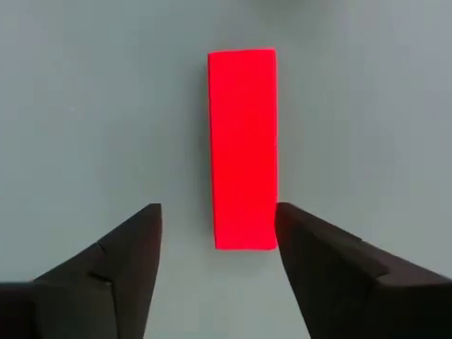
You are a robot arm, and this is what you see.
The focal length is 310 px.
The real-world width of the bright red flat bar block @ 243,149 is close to 3.0 centimeters.
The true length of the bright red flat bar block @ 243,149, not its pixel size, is 9.3 centimeters.
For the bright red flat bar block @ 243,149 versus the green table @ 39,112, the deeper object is the green table.
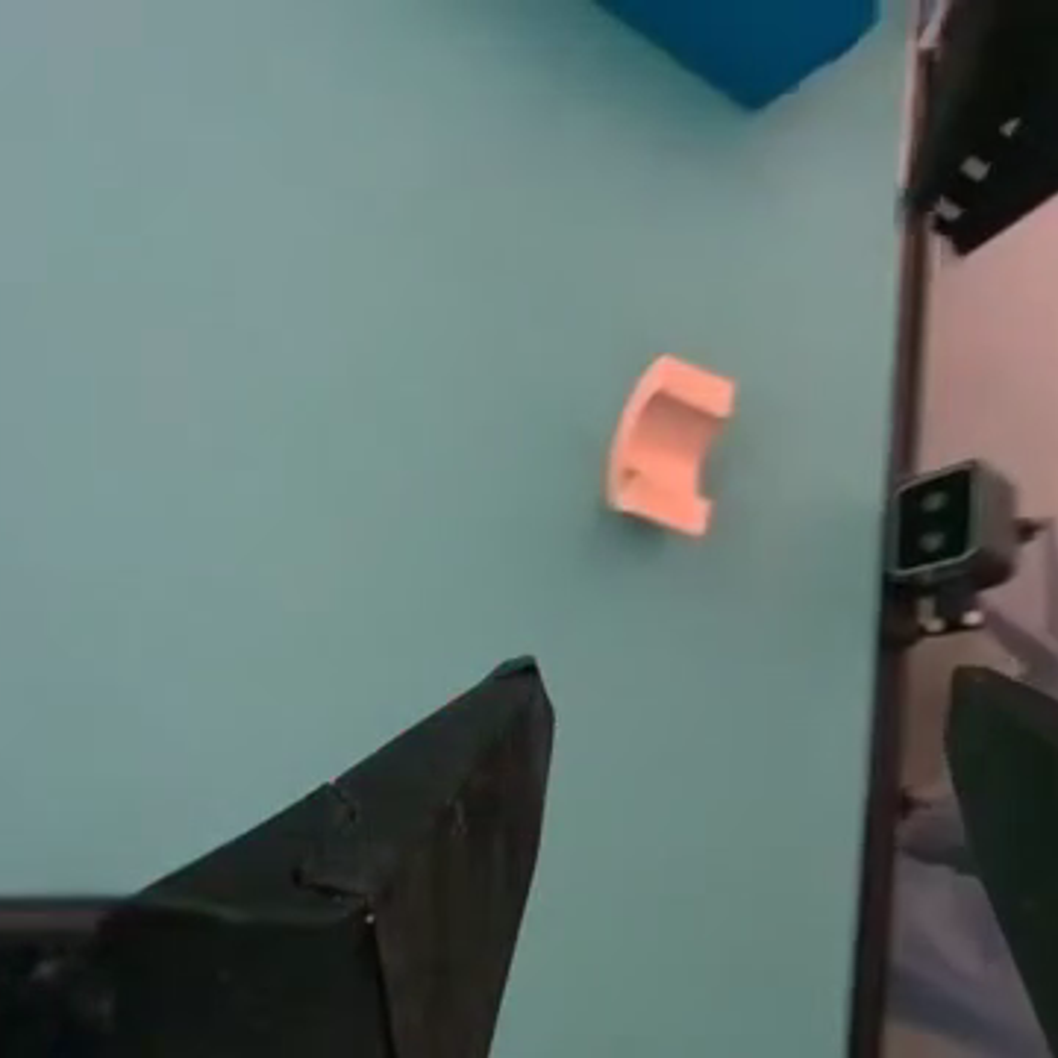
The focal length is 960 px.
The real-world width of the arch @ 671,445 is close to 3.5 centimeters.
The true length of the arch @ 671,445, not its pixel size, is 5.9 centimeters.
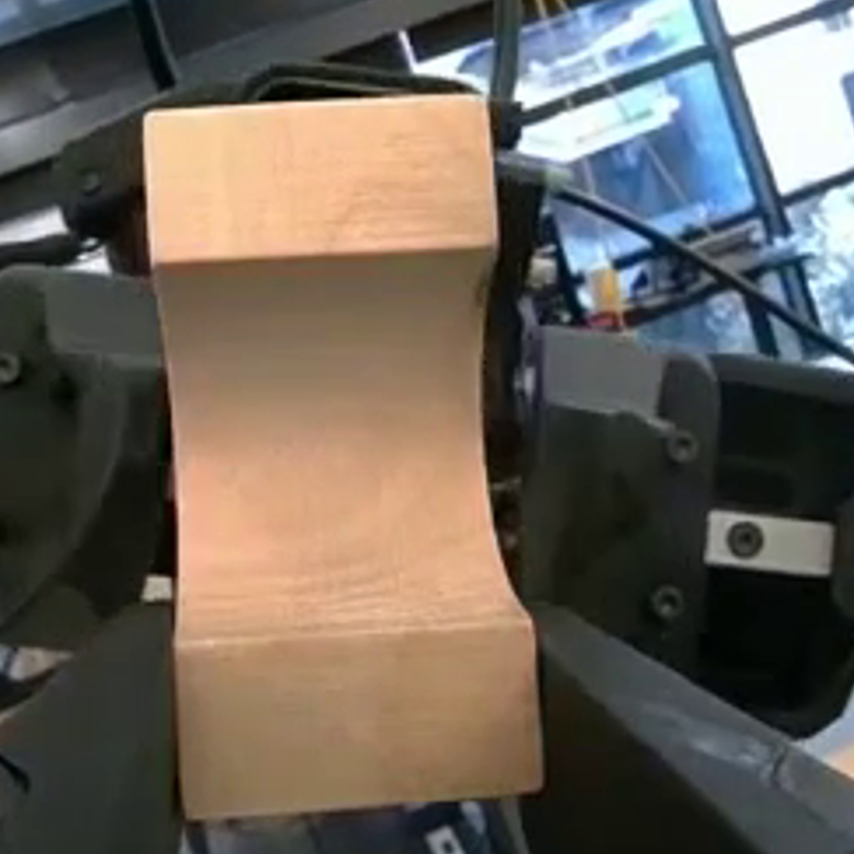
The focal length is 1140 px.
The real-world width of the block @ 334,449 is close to 2.9 centimeters.
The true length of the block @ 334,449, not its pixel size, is 6.1 centimeters.
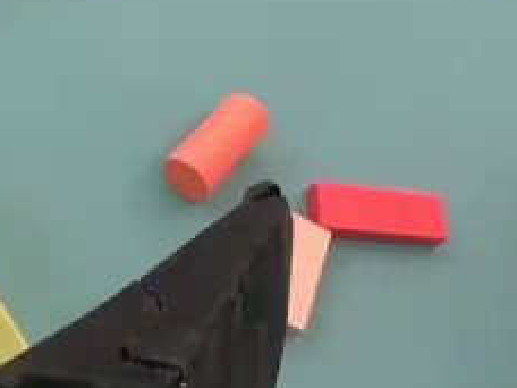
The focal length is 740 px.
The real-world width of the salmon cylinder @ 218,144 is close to 3.2 centimeters.
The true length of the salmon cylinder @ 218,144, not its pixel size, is 6.9 centimeters.
